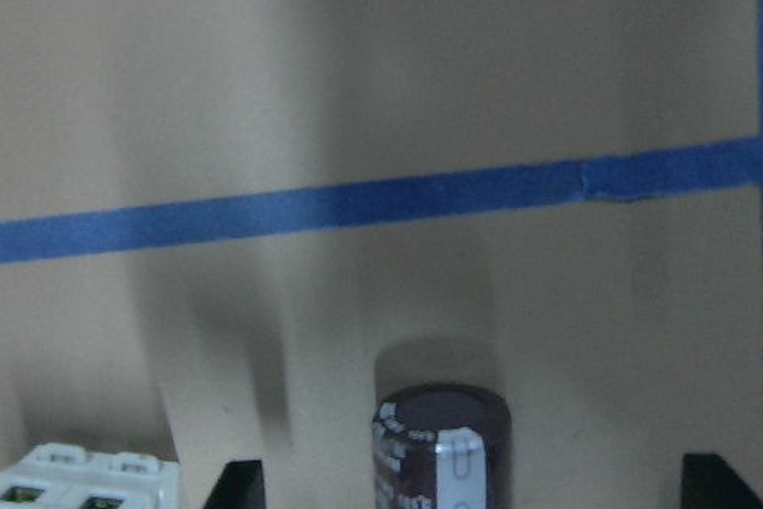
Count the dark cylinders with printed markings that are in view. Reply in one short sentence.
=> There is one dark cylinder with printed markings.
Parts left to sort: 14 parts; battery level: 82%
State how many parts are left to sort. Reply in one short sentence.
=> There are 14 parts left to sort.
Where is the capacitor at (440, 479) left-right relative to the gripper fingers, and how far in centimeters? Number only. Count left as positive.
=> 0.7
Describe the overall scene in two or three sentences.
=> A dark cylindrical component with pale printed markings stands on a plain beige-grey surface, with part of a white plastic piece at the lower left. Blue tape runs across the surface, and more of it shows along the right edge. Dark gripper tips poke in at the bottom, and soft shadows fall across the surface.
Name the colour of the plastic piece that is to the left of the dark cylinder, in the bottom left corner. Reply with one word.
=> White
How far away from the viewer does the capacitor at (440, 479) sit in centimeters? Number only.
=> 14.0
